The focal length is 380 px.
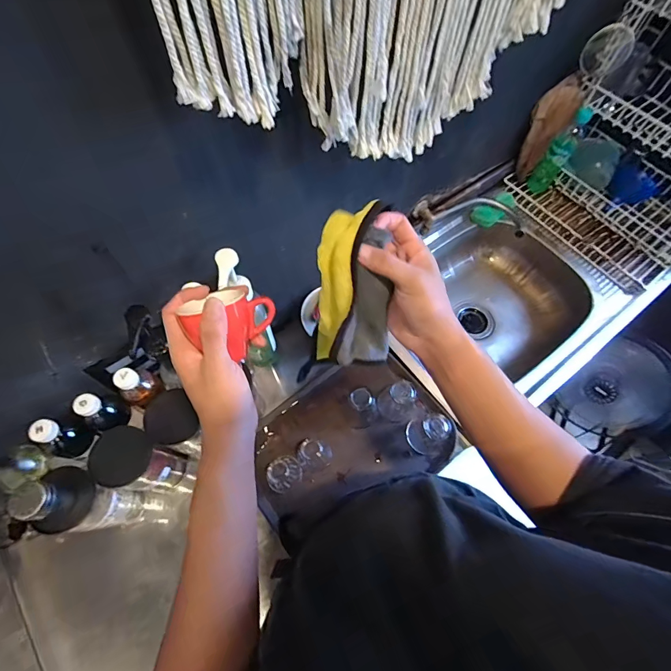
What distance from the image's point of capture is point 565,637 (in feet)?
0.69

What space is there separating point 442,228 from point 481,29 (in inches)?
20.85

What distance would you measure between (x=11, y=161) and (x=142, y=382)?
1.176ft

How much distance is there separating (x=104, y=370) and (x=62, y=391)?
6.2cm

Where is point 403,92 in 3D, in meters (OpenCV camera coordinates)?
(0.087, -0.310, 0.488)

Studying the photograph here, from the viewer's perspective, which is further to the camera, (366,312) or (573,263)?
(573,263)

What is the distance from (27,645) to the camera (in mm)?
635

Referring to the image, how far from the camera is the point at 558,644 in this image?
8.24 inches

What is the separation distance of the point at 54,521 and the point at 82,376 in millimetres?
210

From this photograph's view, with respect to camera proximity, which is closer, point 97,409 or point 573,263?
point 97,409

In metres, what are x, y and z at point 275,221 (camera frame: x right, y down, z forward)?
(-0.096, -0.183, 0.615)

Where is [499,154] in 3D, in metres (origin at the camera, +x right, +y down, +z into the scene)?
(0.410, -0.450, 0.949)

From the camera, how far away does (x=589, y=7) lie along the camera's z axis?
0.72 meters

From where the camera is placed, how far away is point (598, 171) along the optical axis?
93.9cm

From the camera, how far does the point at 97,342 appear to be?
1.837 ft

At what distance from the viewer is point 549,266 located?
983 mm

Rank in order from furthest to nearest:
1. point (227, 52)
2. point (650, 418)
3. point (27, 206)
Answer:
1. point (650, 418)
2. point (27, 206)
3. point (227, 52)

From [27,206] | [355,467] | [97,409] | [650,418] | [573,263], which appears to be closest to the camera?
[27,206]

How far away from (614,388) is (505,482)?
1.05 meters

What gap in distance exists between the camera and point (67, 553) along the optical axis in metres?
0.70

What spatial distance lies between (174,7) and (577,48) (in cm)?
85.9

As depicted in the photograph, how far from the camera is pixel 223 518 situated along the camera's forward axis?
1.114ft

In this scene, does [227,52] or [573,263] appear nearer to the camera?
[227,52]
